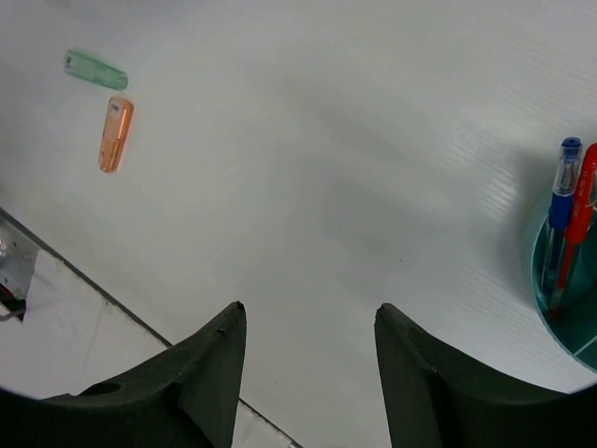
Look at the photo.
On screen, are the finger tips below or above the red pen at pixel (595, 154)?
below
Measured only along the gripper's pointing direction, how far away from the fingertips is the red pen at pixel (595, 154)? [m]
approximately 0.087 meters
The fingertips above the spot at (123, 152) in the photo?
no
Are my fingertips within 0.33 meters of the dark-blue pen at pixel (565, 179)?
yes
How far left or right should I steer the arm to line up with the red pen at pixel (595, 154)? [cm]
right 14.4 centimeters
